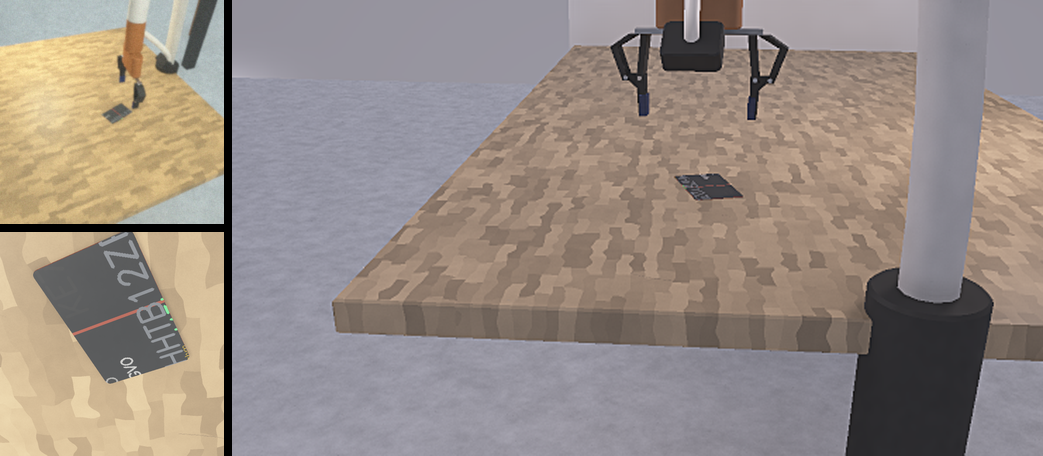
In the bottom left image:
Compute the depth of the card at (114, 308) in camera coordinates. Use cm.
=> 19.0 centimetres
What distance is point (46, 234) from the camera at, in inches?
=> 6.6 inches
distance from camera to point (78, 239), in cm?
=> 16.8 centimetres
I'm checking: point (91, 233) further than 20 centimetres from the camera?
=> no
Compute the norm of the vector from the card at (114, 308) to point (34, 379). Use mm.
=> 75 millimetres
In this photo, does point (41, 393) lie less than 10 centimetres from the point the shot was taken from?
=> no
